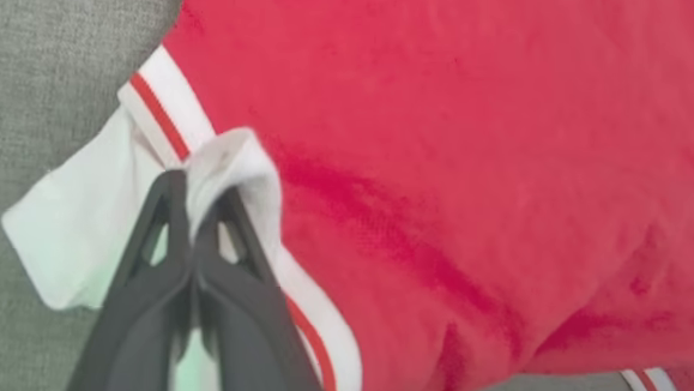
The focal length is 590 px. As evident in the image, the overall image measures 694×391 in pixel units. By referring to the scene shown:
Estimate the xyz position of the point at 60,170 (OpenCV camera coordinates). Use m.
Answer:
(-0.074, -0.005, 0.143)

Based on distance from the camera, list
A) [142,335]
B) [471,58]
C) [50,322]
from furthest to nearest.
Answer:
[471,58]
[50,322]
[142,335]

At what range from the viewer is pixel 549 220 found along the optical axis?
20.2 centimetres

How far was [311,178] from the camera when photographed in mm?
168

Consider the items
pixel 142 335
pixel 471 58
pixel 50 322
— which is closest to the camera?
pixel 142 335

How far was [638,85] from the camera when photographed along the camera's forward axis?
25.3 centimetres

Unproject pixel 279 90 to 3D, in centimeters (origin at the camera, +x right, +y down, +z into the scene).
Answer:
(-1.9, -3.0, 17.0)

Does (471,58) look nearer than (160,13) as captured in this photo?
No

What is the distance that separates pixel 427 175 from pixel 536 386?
3.85 inches

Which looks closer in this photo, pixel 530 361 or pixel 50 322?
pixel 50 322

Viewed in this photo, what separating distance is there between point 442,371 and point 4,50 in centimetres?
14.9

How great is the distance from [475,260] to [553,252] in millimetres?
28

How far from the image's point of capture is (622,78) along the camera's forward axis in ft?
0.816

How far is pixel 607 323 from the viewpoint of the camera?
22.4 cm

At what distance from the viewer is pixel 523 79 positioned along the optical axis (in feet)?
0.725

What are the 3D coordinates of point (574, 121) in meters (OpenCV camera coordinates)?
(0.079, -0.027, 0.230)

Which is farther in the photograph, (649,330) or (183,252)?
(649,330)

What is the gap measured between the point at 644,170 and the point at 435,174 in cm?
9.5

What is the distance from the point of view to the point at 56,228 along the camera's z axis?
0.462ft

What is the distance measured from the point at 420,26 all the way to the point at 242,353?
0.503 feet

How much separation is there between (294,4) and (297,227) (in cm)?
6.8

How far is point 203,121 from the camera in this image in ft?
0.515

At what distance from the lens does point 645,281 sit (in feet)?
0.742
